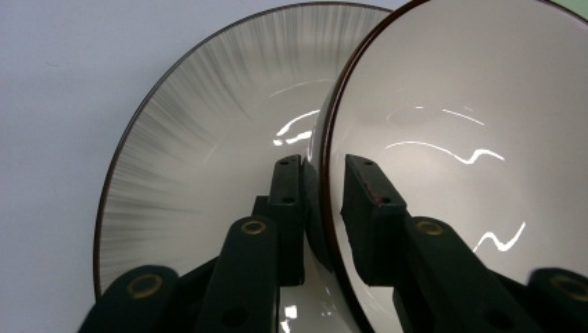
Operator: Find which of the bowl seen at x=470, y=125 and pixel x=165, y=157 lies farther from the camera.
Options: the bowl seen at x=470, y=125 | pixel x=165, y=157
Robot: the bowl seen at x=470, y=125
Operator: Find which of pixel x=164, y=153 and pixel x=323, y=97 lies farther from the camera.
Options: pixel x=164, y=153 | pixel x=323, y=97
Robot: pixel x=323, y=97
Operator: Find which of pixel x=562, y=85 and pixel x=516, y=174 lies farther from the camera.
Options: pixel x=562, y=85 | pixel x=516, y=174
Robot: pixel x=516, y=174
Operator: how far pixel x=563, y=115 from pixel x=165, y=157
Options: 14.5 centimeters | 4.2 centimeters | 7.8 centimeters | 26.9 centimeters
Robot: 14.5 centimeters
Operator: Distance, the plate seen at x=201, y=167 to pixel x=538, y=183?
Options: 24.8 centimeters | 13.3 centimeters
Robot: 13.3 centimeters
Operator: Can you measure pixel x=562, y=85 to the bowl seen at x=470, y=125?
Options: 1.8 centimeters | 3.3 centimeters
Robot: 3.3 centimeters
